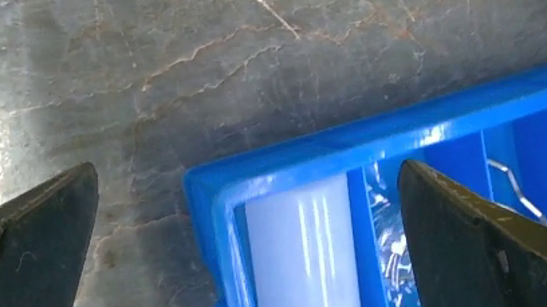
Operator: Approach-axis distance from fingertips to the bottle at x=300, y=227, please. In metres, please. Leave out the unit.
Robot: 0.046
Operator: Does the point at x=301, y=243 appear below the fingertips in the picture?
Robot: yes
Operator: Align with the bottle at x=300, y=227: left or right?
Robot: right
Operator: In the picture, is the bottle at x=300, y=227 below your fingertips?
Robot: yes
